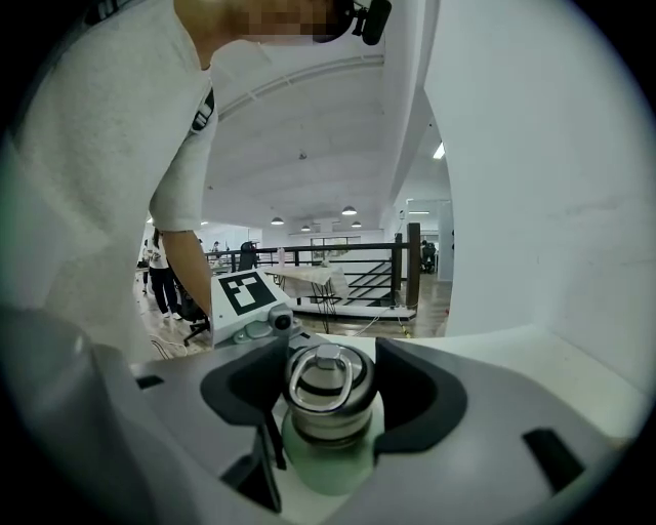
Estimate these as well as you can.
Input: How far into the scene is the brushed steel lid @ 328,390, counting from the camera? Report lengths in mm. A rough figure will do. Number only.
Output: 72
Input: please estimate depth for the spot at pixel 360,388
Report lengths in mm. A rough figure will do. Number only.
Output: 74
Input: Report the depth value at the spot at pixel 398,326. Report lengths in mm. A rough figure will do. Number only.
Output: 1814
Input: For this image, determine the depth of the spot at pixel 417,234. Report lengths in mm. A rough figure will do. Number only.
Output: 1880
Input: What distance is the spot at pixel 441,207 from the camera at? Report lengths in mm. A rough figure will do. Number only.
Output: 3761
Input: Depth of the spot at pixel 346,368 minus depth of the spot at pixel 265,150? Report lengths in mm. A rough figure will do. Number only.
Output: -2735
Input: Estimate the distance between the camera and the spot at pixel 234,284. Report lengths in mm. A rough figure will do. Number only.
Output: 136
